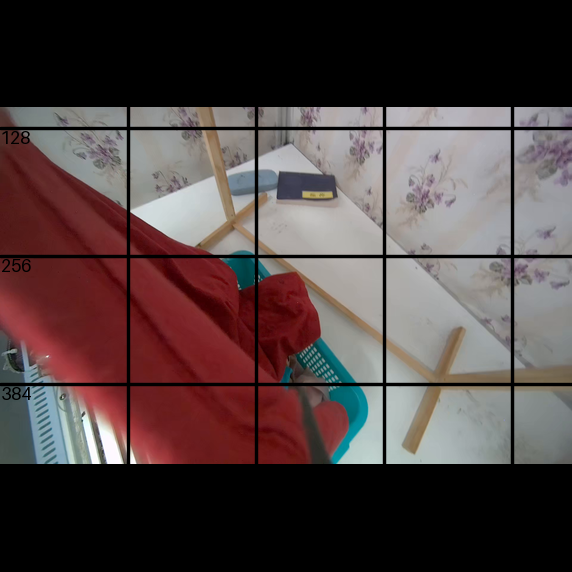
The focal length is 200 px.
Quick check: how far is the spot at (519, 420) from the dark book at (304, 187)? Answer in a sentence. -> The vector from the spot at (519, 420) to the dark book at (304, 187) has a length of 71.0 centimeters.
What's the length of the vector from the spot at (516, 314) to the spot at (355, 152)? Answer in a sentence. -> The 3D distance between the spot at (516, 314) and the spot at (355, 152) comes to 54.6 centimeters.
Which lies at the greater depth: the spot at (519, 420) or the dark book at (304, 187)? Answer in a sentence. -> When the spot at (519, 420) and the dark book at (304, 187) are compared by camera distance, the farther is the dark book at (304, 187).
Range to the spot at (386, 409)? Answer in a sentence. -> Looking through the camera, the spot at (386, 409) is about 39.1 centimeters away.
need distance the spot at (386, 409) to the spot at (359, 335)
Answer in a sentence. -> The spot at (359, 335) lies at a distance from the spot at (386, 409) of about 14.0 centimeters.
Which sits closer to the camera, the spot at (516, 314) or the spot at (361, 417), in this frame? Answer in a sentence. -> In the depth comparison of the spot at (516, 314) and the spot at (361, 417), the closer one is the spot at (361, 417).
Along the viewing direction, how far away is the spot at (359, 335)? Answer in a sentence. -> Relative to the camera, the spot at (359, 335) sits at a depth of 45.2 centimeters.
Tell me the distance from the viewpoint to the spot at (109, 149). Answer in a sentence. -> The spot at (109, 149) is at a depth of 51.1 centimeters.
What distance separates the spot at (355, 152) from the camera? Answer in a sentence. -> The image puts the spot at (355, 152) at a depth of 57.7 centimeters.
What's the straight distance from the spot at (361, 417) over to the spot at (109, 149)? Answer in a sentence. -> Measured in 3D, the distance from the spot at (361, 417) to the spot at (109, 149) is 78.5 centimeters.
